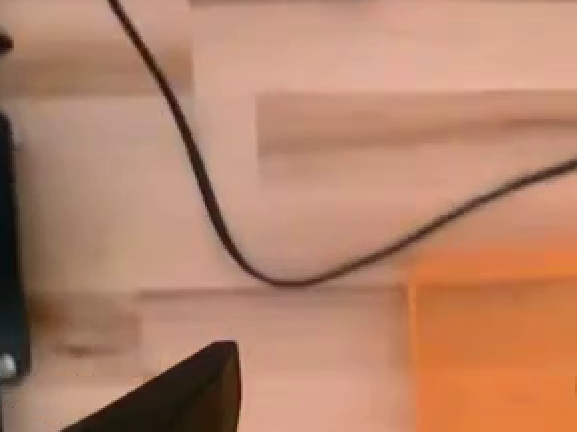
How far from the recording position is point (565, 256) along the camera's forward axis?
316 mm

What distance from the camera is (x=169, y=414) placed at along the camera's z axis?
7.7cm

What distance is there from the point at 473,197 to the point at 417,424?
0.119 m

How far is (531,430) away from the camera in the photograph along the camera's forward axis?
0.321 meters

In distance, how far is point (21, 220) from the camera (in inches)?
12.75

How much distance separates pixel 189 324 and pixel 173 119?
9.9cm

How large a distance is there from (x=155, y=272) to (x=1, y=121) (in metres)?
0.094

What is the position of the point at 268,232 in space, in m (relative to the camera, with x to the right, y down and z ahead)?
(-0.009, 0.008, 0.321)

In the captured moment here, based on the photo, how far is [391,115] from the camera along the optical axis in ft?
1.040

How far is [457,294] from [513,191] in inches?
2.30

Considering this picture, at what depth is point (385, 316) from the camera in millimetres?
321

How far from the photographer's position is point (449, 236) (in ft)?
1.045

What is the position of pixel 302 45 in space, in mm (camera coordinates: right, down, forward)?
(8, -81, 317)

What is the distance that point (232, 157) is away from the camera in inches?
12.61

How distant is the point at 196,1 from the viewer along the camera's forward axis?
1.040 ft

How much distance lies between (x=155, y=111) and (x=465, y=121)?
14.9 centimetres

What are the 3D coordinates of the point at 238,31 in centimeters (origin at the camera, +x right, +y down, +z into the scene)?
(-2.3, -8.7, 31.7)
